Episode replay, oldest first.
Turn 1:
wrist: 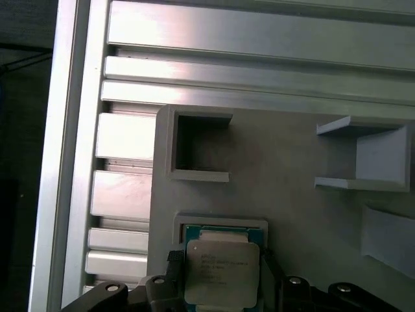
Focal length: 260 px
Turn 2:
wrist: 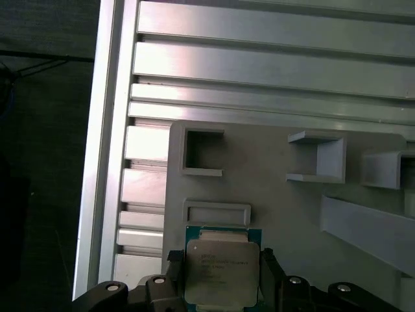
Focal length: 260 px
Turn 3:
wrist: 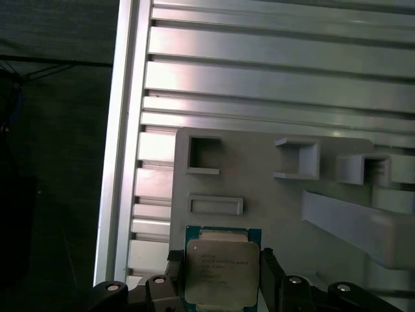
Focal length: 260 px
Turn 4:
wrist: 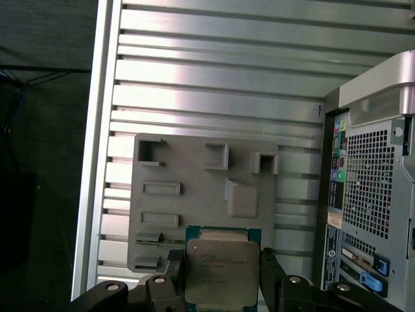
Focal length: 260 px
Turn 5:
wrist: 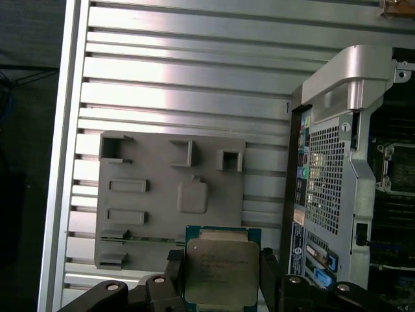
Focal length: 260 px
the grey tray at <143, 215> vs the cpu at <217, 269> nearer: the cpu
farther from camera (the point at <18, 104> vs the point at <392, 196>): the point at <18, 104>
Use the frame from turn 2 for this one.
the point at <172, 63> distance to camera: 24.2 cm
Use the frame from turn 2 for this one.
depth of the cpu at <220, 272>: 14.8 cm
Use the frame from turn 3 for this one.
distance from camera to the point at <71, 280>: 110.8 cm
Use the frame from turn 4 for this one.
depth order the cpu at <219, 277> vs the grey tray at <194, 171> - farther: the grey tray
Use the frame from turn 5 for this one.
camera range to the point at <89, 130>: 40.1 cm
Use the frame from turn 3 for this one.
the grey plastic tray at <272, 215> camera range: 27.8 cm
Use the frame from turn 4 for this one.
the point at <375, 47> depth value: 39.8 cm
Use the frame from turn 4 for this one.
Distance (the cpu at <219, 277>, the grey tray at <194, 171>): 24.6 cm
